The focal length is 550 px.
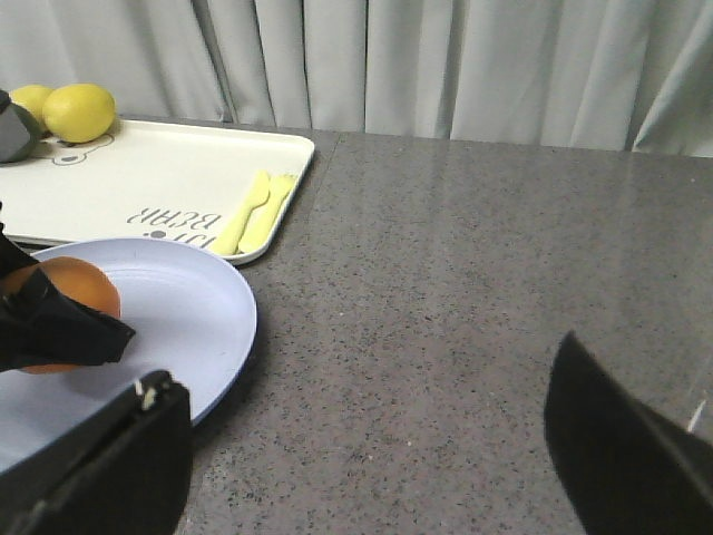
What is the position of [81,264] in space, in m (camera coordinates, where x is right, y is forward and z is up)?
(-0.176, 0.358, -0.007)

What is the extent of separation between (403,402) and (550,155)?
439mm

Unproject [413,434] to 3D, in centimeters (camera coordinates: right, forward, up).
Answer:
(3.7, 33.7, -11.0)

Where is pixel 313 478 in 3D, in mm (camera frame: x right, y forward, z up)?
(-22, 311, -126)

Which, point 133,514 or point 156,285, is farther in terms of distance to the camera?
point 156,285

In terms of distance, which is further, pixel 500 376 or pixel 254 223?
pixel 254 223

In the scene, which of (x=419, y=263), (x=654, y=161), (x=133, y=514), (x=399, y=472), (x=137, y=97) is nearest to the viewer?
(x=133, y=514)

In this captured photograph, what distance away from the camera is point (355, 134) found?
71.5cm

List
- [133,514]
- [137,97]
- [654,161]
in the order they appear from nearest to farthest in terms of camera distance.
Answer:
[133,514] → [654,161] → [137,97]

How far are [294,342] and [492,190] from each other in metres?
0.309

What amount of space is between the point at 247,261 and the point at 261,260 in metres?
0.016

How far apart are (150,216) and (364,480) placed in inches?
13.39

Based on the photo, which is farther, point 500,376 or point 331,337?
point 331,337

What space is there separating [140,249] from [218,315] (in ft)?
0.323

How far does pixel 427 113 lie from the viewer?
2.285 feet

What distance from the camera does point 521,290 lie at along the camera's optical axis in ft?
1.495

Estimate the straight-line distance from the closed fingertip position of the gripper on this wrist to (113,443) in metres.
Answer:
0.050

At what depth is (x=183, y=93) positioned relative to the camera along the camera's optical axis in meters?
0.735

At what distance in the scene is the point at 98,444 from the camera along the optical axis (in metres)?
0.084

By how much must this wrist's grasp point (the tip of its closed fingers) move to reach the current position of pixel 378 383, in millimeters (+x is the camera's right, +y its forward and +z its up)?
(14, 252, -55)

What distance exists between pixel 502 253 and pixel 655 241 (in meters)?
0.151

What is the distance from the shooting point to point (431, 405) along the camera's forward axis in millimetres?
355

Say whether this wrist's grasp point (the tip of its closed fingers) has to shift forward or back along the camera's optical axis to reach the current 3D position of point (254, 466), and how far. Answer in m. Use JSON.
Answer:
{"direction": "forward", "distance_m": 0.200}

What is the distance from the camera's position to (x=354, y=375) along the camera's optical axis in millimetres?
375

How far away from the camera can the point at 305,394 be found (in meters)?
0.360

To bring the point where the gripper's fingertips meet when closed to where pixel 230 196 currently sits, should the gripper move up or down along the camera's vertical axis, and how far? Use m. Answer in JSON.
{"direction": "up", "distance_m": 0.092}

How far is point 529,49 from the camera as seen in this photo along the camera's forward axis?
63.7cm
